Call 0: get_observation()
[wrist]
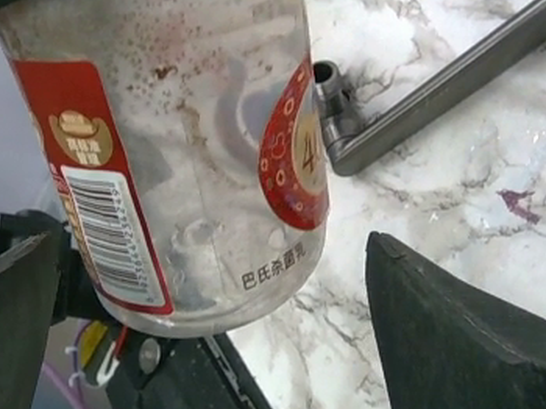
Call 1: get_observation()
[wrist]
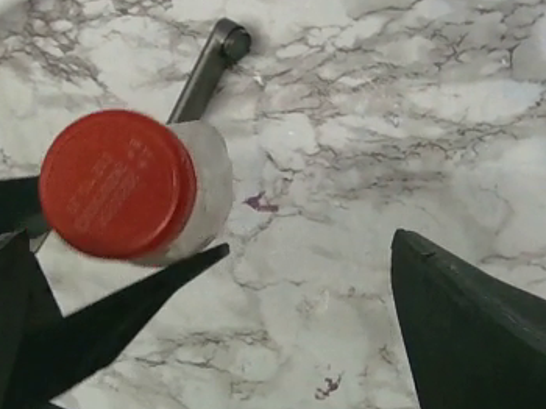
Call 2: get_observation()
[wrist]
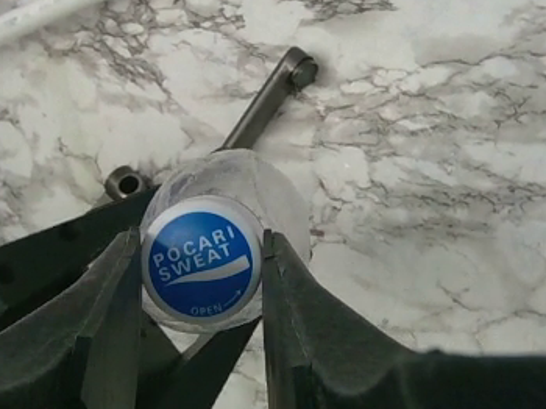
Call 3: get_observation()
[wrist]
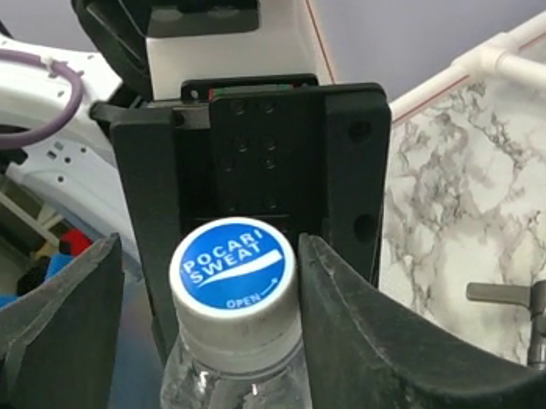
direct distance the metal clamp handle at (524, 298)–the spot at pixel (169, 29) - 40.2 centimeters
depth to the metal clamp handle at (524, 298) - 49.8 centimeters
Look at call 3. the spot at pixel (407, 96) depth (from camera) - 65.3 centimeters
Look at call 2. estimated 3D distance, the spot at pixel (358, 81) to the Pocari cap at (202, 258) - 32.9 centimeters
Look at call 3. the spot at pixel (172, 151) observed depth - 20.1 centimeters
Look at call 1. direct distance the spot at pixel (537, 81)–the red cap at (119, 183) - 28.8 centimeters
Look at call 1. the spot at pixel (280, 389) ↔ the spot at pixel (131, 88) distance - 25.7 centimeters
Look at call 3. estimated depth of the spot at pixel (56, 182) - 52.3 centimeters
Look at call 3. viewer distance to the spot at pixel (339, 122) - 19.9 centimeters
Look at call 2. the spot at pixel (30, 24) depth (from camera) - 54.0 centimeters
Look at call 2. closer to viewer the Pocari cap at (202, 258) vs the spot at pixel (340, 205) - The Pocari cap at (202, 258)
